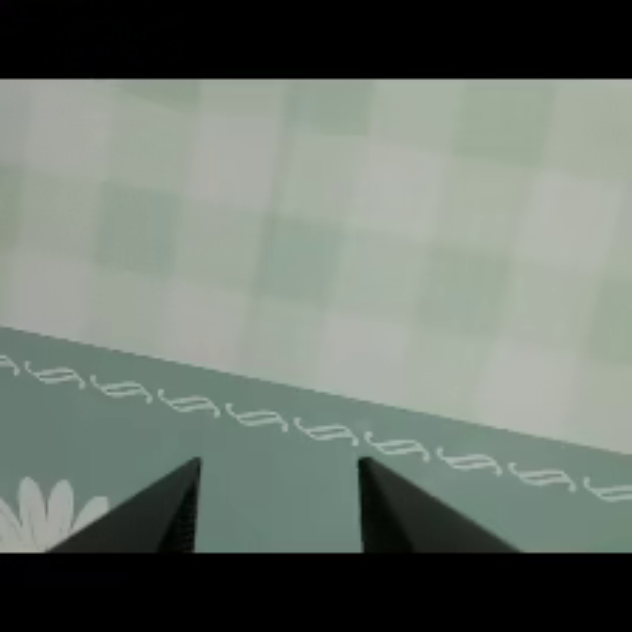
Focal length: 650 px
Looking through the camera, pixel column 102, row 244 is about 329 millimetres away.
From the viewpoint of this photo, pixel column 63, row 105 is 321 millimetres away.
From where the picture was taken, pixel column 142, row 416 is about 341 millimetres away.
